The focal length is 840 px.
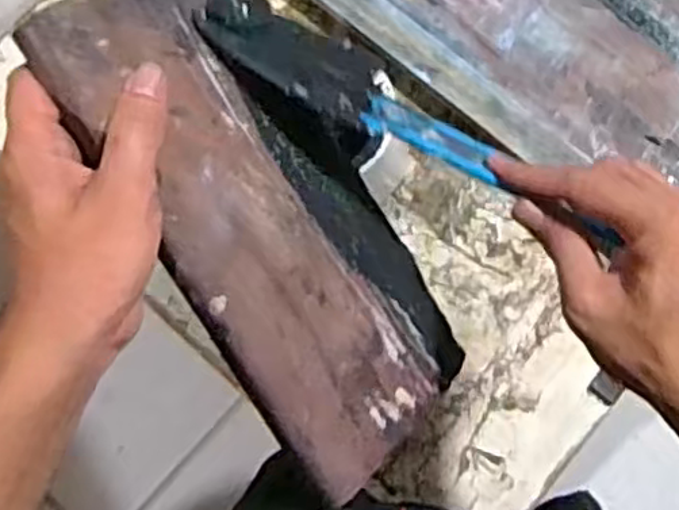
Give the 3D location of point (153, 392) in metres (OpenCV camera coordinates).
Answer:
(-0.295, 0.217, 1.486)

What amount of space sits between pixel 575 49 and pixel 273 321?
41.7 cm

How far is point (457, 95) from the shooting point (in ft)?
2.222

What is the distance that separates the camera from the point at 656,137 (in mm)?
677

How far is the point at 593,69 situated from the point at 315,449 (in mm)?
431

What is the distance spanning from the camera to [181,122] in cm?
40.7

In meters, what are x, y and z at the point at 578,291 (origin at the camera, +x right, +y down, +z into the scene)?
(0.105, 0.016, 0.363)

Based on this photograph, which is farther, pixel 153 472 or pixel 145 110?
pixel 153 472

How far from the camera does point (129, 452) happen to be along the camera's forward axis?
149.0 centimetres

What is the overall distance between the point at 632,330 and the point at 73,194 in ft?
0.789

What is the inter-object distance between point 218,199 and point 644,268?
0.200 metres

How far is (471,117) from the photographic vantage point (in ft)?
2.213

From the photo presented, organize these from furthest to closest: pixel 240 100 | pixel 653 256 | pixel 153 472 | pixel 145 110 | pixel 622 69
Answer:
pixel 153 472 > pixel 622 69 > pixel 240 100 > pixel 145 110 > pixel 653 256

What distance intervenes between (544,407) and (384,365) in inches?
10.29

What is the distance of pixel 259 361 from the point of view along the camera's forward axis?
415 millimetres

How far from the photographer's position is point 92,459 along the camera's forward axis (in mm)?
1492

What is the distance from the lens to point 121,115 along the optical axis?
0.379 meters

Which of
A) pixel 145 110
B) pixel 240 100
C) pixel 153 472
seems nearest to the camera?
pixel 145 110

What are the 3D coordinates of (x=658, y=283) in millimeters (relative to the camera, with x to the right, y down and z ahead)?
(135, 13, 344)

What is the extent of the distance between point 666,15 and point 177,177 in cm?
48.9

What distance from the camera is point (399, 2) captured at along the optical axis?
0.729m

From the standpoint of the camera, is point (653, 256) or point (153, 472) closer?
point (653, 256)

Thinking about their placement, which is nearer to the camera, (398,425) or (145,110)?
(145,110)
